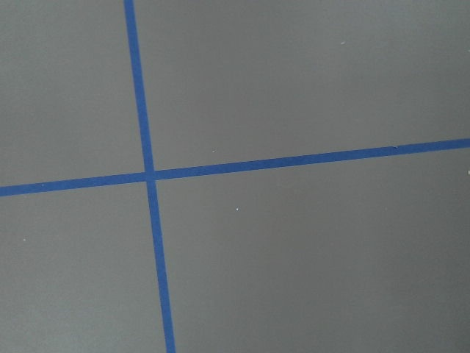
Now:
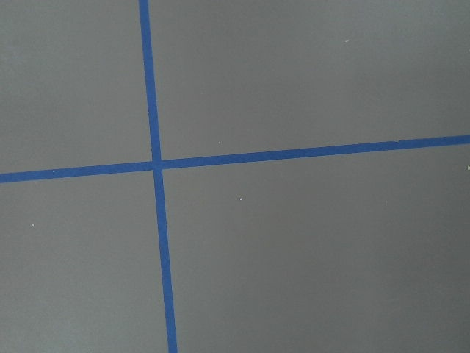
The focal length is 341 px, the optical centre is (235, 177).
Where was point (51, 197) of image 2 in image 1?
[42, 211]
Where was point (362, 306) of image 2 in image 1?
[361, 313]
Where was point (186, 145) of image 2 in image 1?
[179, 154]
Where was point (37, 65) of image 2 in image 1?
[20, 74]
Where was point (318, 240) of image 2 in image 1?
[316, 248]
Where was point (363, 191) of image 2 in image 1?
[362, 198]
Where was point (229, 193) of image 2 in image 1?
[225, 203]
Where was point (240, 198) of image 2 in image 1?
[236, 208]
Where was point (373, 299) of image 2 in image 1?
[372, 306]
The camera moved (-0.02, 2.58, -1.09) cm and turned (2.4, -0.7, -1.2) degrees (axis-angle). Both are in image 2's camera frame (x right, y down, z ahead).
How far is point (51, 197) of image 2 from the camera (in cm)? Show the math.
Same point in image 1: (42, 211)
Lens distortion: small
Without the rotation = (42, 211) rotated by (-2.4, 0.7, 1.2) degrees = (46, 221)
Shift in y = 221 - 197 = 24 px
Pixels from centre = 221 - 177 = 44 px
Depth = (focal length * move down - pixels from centre * move ahead) / shift = (341 * 2.58 - 44 * (-1.09)) / 24 = (879.78 - (-47.96)) / 24 = 927.74 / 24 = 38.7 cm
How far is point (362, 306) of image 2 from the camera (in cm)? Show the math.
Same point in image 1: (361, 313)
Lens distortion: small
Without the rotation = (361, 313) rotated by (-2.4, 0.7, 1.2) degrees = (365, 333)
Shift in y = 333 - 306 = 27 px
Pixels from centre = 333 - 177 = 156 px
Depth = (focal length * move down - pixels from centre * move ahead) / shift = (341 * 2.58 - 156 * (-1.09)) / 27 = (879.78 - (-170.04)) / 27 = 1049.82 / 27 = 38.9 cm
